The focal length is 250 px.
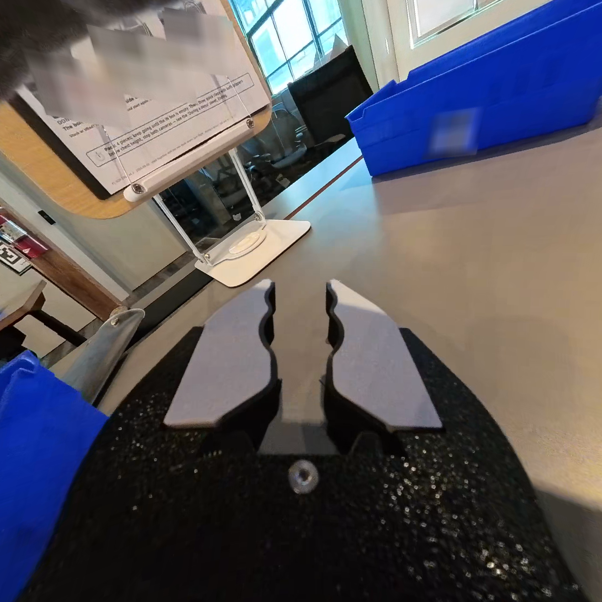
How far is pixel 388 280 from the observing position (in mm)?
237

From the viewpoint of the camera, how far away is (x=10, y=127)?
0.840 ft

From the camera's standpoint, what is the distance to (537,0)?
2.410m

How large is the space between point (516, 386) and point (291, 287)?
21.7 centimetres

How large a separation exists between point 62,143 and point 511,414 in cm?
46.0

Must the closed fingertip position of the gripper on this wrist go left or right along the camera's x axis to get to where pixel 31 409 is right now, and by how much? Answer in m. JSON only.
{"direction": "left", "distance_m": 0.164}

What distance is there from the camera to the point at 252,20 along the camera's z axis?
173.03 inches

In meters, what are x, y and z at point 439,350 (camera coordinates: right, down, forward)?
(0.091, 0.032, 0.166)

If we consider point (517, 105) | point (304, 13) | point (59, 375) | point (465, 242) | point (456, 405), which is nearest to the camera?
point (456, 405)

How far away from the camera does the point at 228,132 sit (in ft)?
1.192

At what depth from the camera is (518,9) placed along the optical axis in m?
2.526

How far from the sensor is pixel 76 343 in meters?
1.575

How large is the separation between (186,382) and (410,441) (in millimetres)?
61

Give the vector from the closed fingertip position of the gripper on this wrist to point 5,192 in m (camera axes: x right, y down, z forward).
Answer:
(-2.859, -1.046, 2.303)

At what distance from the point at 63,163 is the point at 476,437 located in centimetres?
42.2

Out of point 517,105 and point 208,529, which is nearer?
point 208,529

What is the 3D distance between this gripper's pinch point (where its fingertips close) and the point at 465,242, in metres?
0.177

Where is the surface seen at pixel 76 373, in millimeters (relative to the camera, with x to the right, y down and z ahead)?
(-287, 94, 324)

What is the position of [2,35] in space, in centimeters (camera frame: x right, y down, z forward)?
(-8.8, -7.8, 7.4)

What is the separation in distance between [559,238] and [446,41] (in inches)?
173.42

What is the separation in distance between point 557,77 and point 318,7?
5.209m

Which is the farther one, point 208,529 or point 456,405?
point 456,405

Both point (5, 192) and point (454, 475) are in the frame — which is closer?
point (454, 475)

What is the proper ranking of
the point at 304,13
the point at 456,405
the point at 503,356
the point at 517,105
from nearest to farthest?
the point at 456,405, the point at 503,356, the point at 517,105, the point at 304,13

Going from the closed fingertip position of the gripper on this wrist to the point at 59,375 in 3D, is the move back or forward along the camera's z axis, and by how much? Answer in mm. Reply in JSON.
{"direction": "forward", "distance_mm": 248}

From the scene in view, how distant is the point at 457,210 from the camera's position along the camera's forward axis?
10.65 inches

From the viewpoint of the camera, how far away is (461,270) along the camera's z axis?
20.7cm
